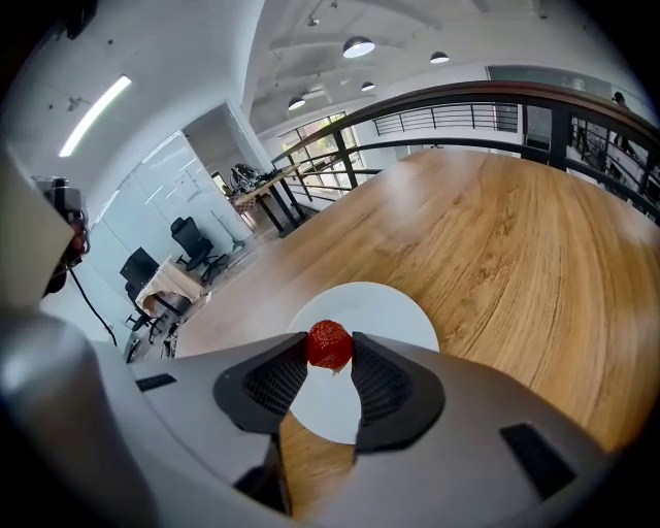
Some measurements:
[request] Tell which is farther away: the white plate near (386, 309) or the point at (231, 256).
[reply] The point at (231, 256), by depth.
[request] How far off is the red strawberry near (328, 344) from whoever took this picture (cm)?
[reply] I'd say 8.5 centimetres.
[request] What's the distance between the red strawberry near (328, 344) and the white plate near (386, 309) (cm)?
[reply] Around 8.8 centimetres, point to point.
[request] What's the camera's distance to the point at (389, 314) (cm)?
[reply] It's about 14.8 centimetres away.
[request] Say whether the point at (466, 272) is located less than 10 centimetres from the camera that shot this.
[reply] no
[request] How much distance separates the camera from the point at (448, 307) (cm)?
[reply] Depth: 13.0 centimetres.
